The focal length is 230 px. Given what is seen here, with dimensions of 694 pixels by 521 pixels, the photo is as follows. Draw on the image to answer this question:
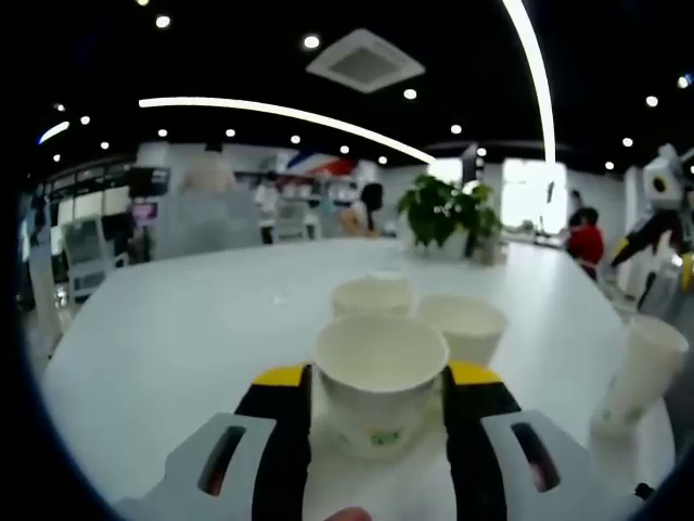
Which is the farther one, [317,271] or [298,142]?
[298,142]

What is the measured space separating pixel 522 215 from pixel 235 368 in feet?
18.467

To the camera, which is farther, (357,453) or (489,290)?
(489,290)

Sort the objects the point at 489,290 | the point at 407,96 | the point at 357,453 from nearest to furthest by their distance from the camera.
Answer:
the point at 357,453 → the point at 489,290 → the point at 407,96

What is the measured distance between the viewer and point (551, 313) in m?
0.341

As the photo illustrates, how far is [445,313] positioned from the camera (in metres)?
0.174

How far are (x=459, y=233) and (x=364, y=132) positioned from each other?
4072 millimetres

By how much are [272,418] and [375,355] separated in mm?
80

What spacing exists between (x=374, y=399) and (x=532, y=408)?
0.171 m

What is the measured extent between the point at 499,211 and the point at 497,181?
2.358 feet

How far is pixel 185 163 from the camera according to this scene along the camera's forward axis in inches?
127.19

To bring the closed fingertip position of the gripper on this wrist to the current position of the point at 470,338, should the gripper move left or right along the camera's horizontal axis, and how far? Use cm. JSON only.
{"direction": "right", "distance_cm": 6.2}

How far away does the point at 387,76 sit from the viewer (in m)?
1.916

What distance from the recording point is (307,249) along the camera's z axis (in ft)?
2.948

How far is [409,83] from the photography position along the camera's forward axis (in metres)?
2.593

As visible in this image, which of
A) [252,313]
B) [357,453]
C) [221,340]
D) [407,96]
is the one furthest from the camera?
[407,96]

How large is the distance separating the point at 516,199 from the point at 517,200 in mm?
37

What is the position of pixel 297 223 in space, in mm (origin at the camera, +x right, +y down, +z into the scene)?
(-934, -561, 2832)

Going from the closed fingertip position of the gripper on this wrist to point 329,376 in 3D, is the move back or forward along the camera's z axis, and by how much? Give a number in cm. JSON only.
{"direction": "back", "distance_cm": 2.9}

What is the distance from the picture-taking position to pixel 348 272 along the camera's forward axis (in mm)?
576

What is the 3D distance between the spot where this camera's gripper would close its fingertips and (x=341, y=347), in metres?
0.015

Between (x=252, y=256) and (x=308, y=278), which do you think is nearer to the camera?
(x=308, y=278)

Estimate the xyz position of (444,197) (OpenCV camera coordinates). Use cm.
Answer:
(22.5, -21.4, 66.4)

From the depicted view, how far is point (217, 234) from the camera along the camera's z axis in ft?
2.534

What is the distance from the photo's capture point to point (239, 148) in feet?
13.227

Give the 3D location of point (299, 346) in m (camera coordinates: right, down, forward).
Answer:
(-0.082, 0.093, 0.250)

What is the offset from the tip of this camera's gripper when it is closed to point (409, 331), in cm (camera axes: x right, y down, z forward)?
(2.6, -1.1, 1.2)
